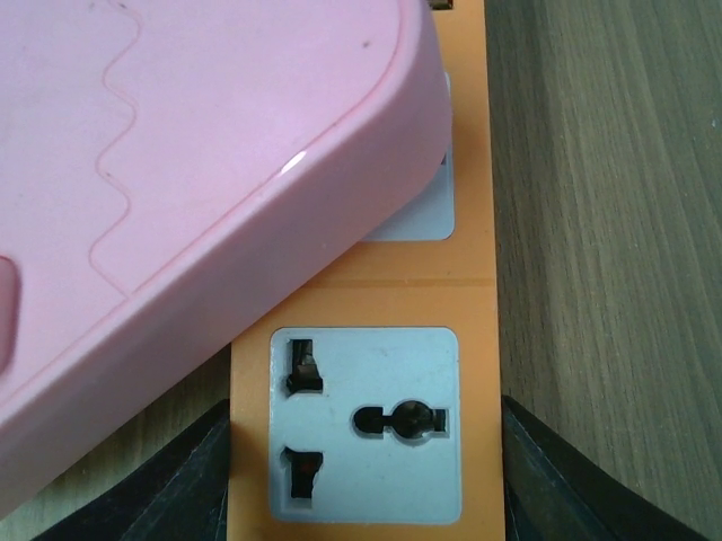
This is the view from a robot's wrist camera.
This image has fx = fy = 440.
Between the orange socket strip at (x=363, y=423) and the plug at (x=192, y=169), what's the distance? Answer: 52 mm.
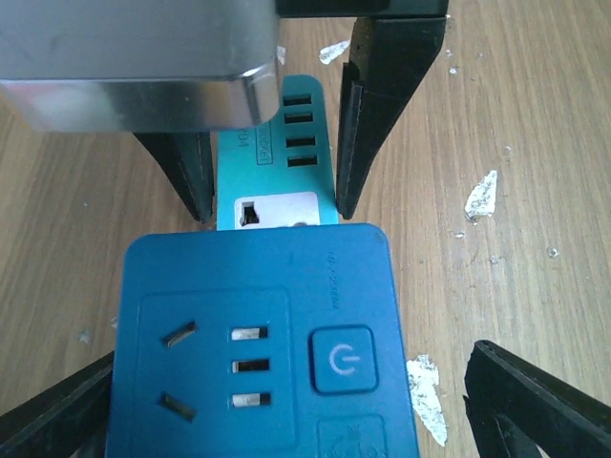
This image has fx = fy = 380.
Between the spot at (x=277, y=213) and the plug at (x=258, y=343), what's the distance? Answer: 79 mm.
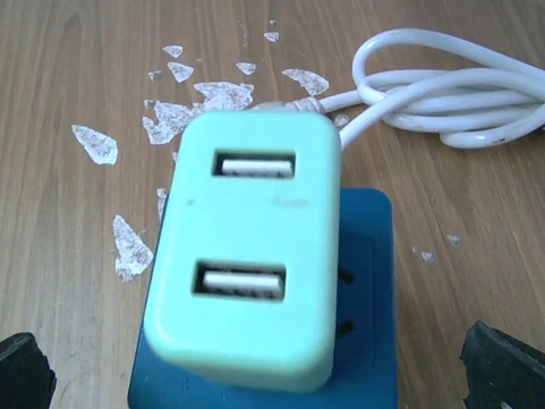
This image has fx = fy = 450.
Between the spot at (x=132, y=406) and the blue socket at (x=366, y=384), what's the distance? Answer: 50 mm.
